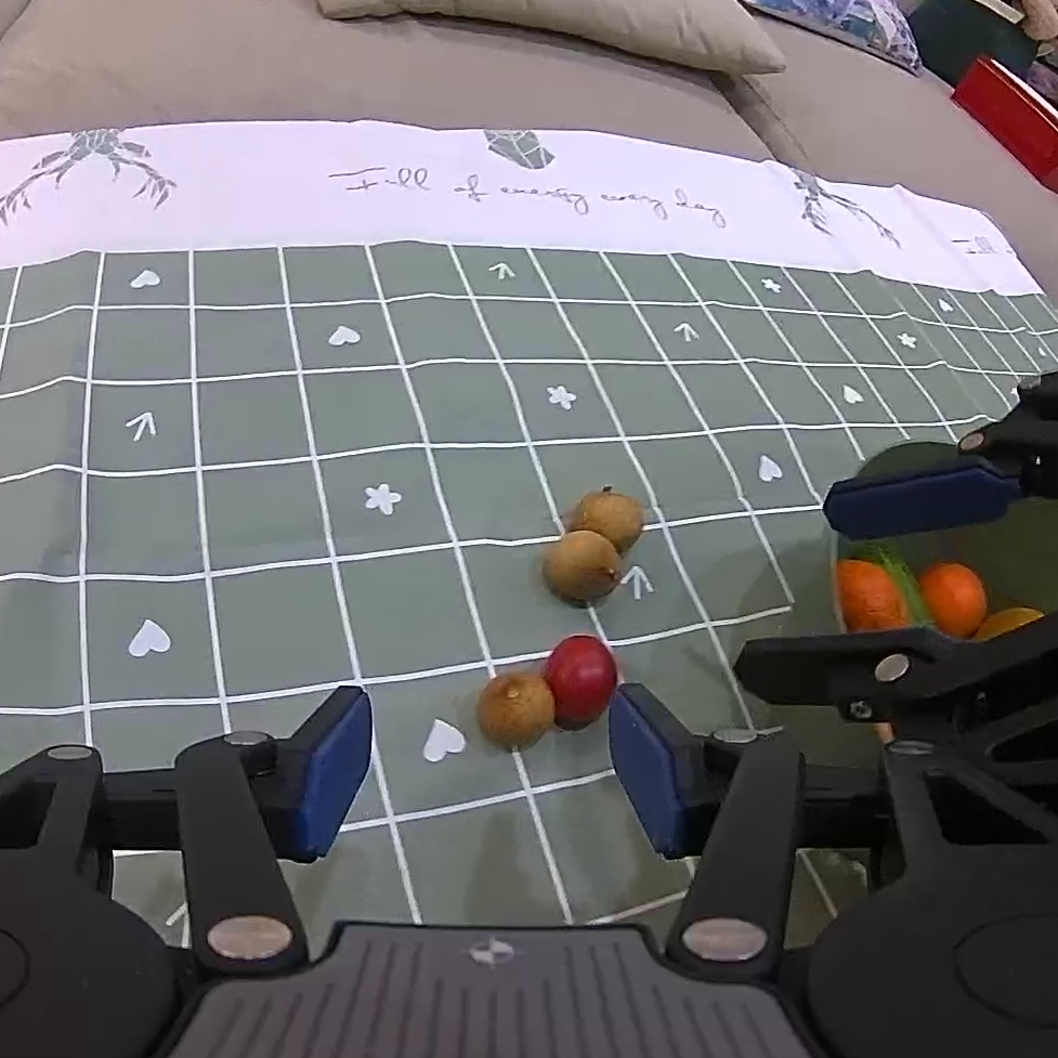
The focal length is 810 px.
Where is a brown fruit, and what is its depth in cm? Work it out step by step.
Location: (514, 709)
Opposite edges: (480, 728), (552, 692)
Span in the image = √((552 − 480)² + (728 − 692)²) = 80 px
Real span ≈ 2.6 cm
Depth = focal length × real span ÷ span in the image = 810 × 2.6 ÷ 80 = 26.3 cm
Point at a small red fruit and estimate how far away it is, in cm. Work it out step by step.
Location: (582, 679)
Opposite edges: (571, 636), (593, 722)
Span in the image = √((593 − 571)² + (722 − 636)²) = 89 px
Real span ≈ 3.0 cm
Depth = focal length × real span ÷ span in the image = 810 × 3.0 ÷ 89 = 27.3 cm
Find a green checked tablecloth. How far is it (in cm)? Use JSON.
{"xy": [54, 493], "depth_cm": 27.7}
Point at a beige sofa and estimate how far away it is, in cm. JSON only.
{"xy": [271, 27], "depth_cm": 55.6}
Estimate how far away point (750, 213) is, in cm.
54.0
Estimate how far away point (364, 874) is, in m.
0.228
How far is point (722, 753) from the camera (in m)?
0.109
